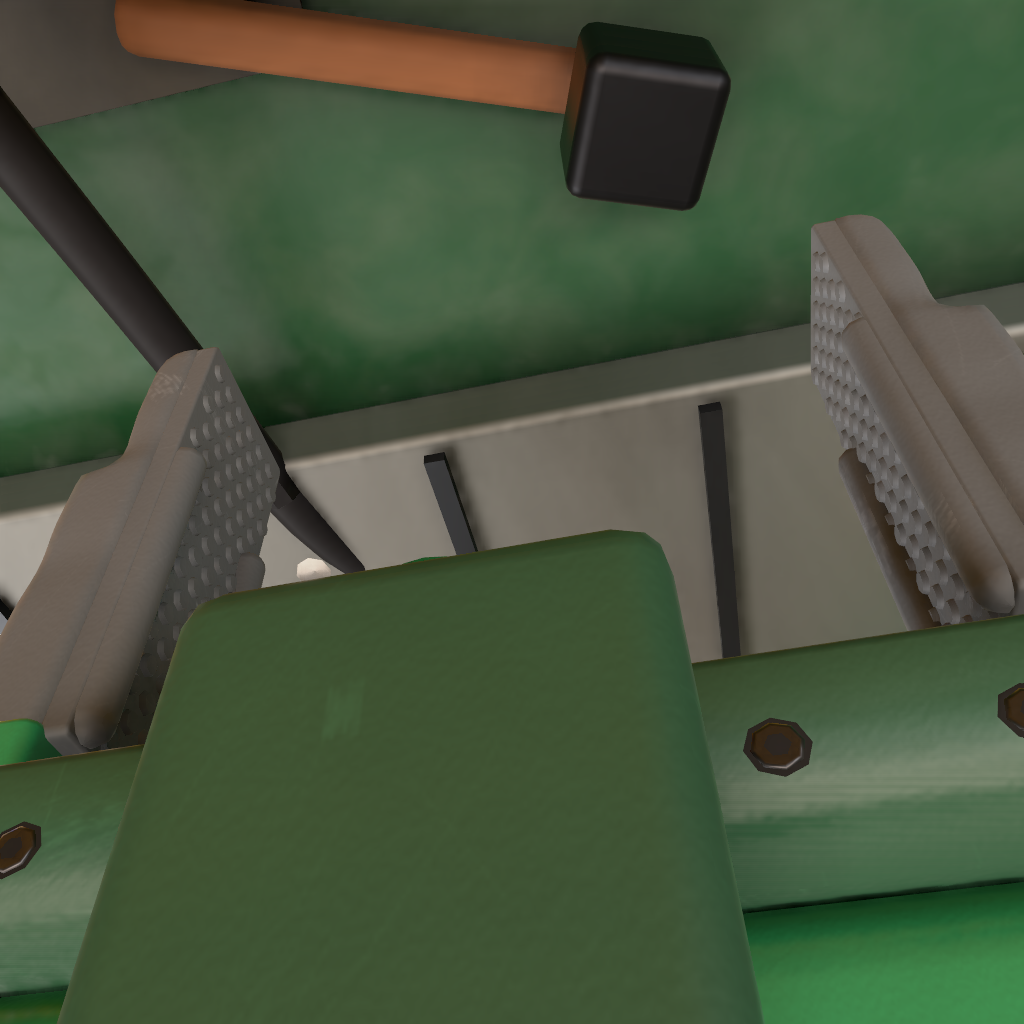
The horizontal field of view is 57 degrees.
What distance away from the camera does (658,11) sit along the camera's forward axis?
1.150ft

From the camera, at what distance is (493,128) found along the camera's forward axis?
37.8cm

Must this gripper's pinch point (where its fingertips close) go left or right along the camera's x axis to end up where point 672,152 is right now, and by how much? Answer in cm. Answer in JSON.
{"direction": "right", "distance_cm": 5.4}

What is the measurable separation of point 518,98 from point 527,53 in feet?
0.051

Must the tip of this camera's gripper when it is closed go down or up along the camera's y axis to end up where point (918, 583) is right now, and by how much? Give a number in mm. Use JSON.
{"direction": "down", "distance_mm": 34}

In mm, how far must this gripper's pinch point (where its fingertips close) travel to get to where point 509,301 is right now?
285

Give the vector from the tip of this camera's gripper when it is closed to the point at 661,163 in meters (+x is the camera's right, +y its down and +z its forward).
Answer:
(0.051, -0.096, 0.170)

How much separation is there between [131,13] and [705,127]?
8.05 inches

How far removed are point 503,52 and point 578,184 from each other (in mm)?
59

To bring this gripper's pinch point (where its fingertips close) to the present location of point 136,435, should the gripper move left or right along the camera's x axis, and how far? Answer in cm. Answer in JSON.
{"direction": "left", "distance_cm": 5.7}

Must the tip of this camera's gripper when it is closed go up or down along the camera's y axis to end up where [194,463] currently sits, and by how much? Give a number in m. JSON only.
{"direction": "down", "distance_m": 0.019}

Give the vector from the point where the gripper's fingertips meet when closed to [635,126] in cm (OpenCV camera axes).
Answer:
(4.1, -10.5, 16.1)

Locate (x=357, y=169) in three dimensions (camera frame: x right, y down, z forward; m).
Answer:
(-0.064, -0.143, 0.388)

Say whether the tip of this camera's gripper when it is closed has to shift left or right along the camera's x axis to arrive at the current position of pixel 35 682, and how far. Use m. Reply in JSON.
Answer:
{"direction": "left", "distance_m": 0.054}

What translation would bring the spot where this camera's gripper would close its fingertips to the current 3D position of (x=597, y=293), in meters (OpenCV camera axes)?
(0.038, -0.075, 0.274)

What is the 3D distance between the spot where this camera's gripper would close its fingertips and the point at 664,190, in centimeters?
20.4

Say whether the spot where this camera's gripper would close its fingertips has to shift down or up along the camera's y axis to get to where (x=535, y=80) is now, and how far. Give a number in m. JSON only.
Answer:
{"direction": "up", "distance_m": 0.134}

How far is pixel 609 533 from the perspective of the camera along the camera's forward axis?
56 millimetres

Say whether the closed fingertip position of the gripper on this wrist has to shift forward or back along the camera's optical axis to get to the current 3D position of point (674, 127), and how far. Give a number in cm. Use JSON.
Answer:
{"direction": "forward", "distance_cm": 16.1}

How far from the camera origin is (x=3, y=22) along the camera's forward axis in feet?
1.129
